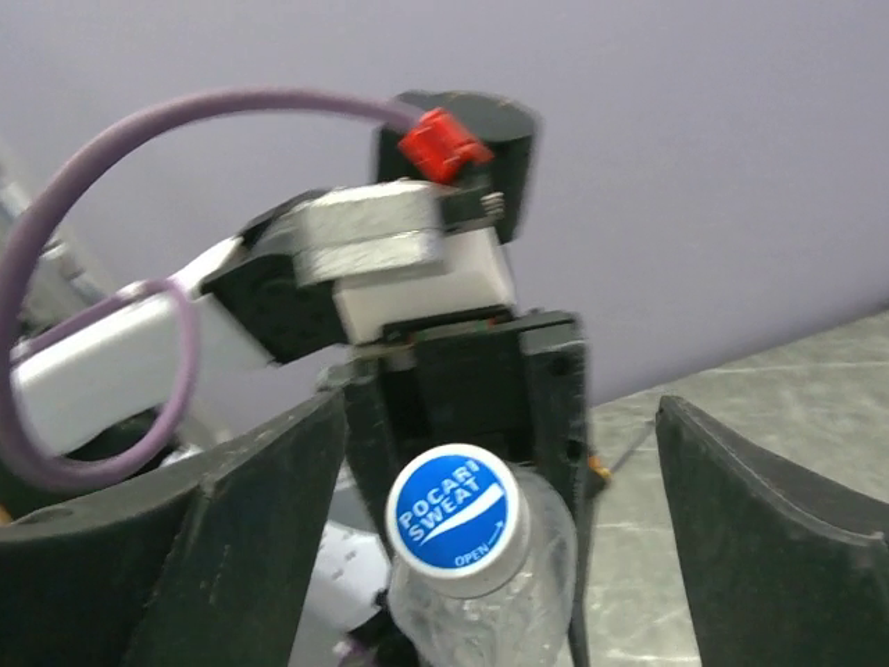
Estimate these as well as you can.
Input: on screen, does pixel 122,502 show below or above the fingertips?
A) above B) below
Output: B) below
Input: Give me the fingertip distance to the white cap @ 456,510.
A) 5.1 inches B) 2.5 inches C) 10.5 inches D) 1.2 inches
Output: D) 1.2 inches
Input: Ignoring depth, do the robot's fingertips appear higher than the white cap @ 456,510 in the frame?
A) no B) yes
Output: B) yes
